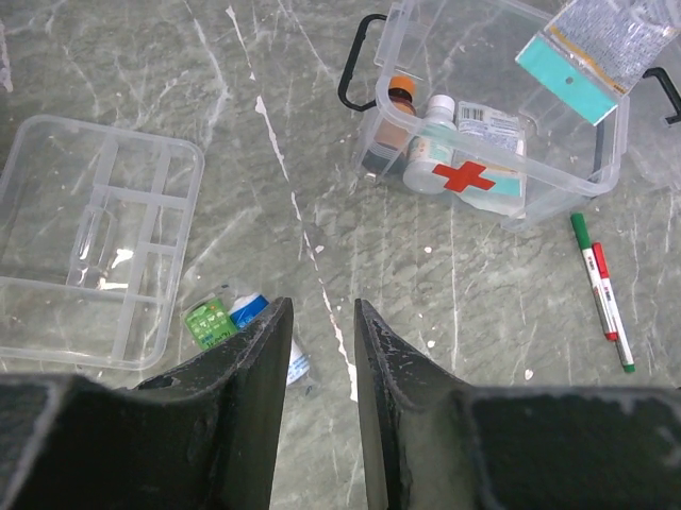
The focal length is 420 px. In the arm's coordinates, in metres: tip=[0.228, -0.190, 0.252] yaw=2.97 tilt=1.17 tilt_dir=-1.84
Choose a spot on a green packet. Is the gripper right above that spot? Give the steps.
Green packet: at (209, 323)
Going straight down, the gripper lands at: (286, 353)
Gap right in the picture ≈ -0.067 m
Gap up in the picture ≈ 0.022 m
Picture right, in the arm's axes = (cos(yaw), sin(yaw)) = (cos(2.97), sin(2.97)) = (-0.985, 0.171)
Picture up, in the arm's axes = (-sin(yaw), cos(yaw)) = (-0.171, -0.985)
Move = gap right × picture right + gap up × picture up = -0.067 × (-0.985, 0.171) + 0.022 × (-0.171, -0.985) = (0.062, -0.033) m
Goal = tip + move = (0.228, -0.190) + (0.062, -0.033) = (0.290, -0.223) m
Distance to move = √(0.062² + (-0.033)²) = 0.070 m
Lined up (within 0.02 m)? 0.070 ≥ 0.02, so no
